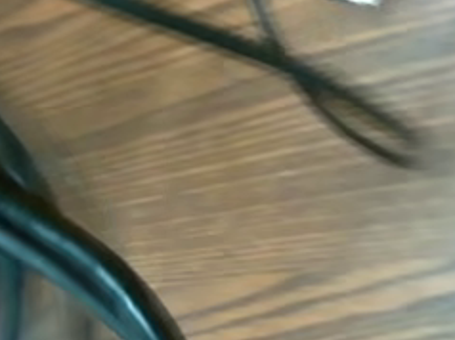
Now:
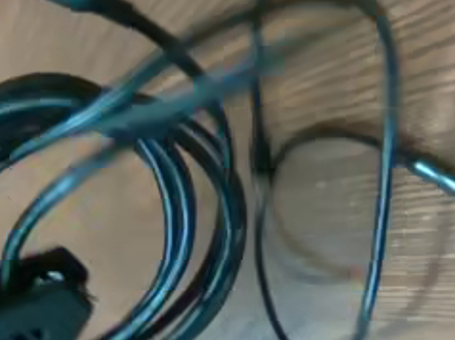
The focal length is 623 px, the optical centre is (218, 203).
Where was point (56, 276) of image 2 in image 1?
moved
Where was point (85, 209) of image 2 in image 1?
out of view
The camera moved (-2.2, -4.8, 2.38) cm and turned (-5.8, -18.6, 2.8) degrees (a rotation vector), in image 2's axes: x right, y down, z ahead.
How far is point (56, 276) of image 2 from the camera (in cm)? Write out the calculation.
Same point in image 1: it moved, so can't triangulate
Depth by eye ≈ 19.3 cm
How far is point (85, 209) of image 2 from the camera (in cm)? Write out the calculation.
Same point in image 1: out of view, so can't triangulate
Depth by eye ≈ 55.5 cm
